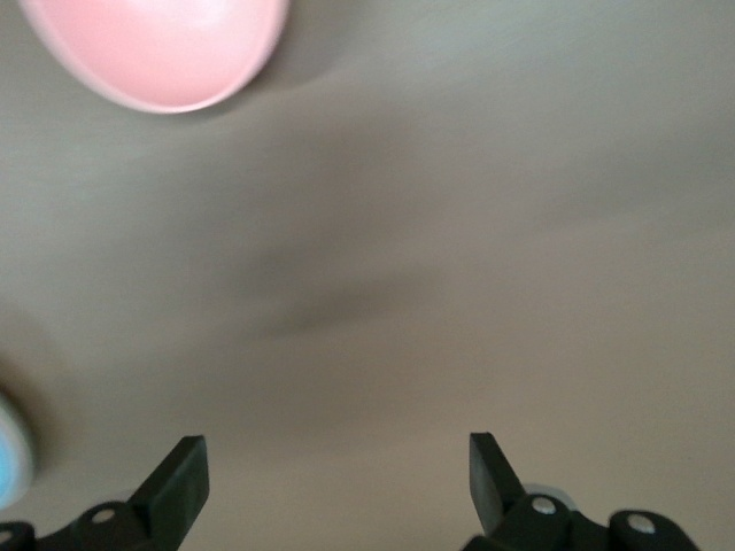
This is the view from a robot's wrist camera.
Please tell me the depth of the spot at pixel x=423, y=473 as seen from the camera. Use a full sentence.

By my estimate, the spot at pixel x=423, y=473 is 412 millimetres from the camera.

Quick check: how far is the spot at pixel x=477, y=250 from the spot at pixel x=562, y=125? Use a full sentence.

Taking depth into account, the spot at pixel x=477, y=250 and the spot at pixel x=562, y=125 are 97 millimetres apart.

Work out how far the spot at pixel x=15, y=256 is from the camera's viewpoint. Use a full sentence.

Looking through the camera, the spot at pixel x=15, y=256 is about 358 millimetres away.

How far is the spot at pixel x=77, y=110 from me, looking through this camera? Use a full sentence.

Relative to the camera, the spot at pixel x=77, y=110 sits at a depth of 304 millimetres.

